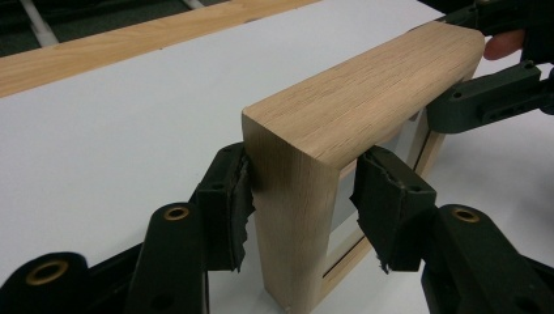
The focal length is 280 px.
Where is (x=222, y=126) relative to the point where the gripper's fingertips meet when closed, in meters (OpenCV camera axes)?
(-0.056, -0.034, 0.129)

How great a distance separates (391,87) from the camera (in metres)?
0.09

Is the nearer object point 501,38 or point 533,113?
point 501,38

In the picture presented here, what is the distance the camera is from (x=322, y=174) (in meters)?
0.08

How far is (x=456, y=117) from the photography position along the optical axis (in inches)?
5.07

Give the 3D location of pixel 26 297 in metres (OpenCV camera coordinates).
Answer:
(-0.045, 0.025, 0.050)

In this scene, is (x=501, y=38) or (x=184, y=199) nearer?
(x=501, y=38)

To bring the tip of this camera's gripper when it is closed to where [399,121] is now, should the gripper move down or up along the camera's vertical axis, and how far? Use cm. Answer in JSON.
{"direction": "up", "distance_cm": 1.9}

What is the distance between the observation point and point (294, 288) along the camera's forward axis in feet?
0.39

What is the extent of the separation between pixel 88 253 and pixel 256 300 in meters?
0.10

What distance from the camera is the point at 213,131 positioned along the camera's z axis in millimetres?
237

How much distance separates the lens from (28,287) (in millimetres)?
52

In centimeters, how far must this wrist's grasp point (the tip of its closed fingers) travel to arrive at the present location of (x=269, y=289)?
8.1

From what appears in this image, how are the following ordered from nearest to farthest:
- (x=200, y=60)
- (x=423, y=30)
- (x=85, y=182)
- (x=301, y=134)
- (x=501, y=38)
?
1. (x=301, y=134)
2. (x=423, y=30)
3. (x=501, y=38)
4. (x=85, y=182)
5. (x=200, y=60)

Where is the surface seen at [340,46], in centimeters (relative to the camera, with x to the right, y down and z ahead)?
(7.8, -13.6, 34.8)

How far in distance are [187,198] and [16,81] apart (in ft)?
0.75

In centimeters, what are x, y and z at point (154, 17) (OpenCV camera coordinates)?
(-65.8, -75.1, 151.6)

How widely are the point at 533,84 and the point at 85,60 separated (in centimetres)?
37.5

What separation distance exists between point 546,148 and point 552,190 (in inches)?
2.21

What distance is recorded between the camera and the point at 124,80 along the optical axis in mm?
264

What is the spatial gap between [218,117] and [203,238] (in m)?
0.19

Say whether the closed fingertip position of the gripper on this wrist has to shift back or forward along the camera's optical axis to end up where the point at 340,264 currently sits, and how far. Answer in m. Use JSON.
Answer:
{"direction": "forward", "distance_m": 0.043}

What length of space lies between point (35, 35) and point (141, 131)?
1.49 m

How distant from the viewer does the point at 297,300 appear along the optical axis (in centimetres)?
12.8

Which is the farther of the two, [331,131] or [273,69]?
[273,69]

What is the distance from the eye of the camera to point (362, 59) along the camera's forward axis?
0.11 m

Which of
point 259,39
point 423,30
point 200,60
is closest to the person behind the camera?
point 423,30
